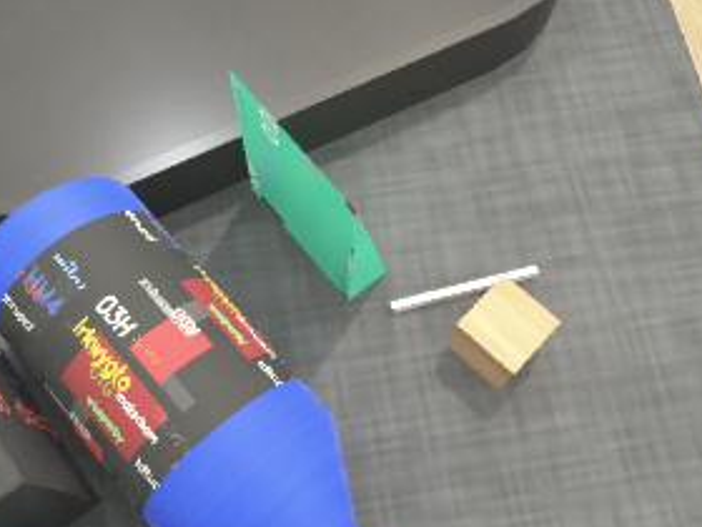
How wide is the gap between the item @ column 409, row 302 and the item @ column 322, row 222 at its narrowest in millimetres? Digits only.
10

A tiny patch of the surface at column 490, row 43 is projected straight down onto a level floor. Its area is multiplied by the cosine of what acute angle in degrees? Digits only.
90

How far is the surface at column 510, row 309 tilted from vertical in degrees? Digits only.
90

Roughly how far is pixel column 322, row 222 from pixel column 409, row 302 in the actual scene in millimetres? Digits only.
50

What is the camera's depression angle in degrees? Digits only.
68

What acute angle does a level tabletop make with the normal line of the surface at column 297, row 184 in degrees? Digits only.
0

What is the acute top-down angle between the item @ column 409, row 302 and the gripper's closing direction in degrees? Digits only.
15

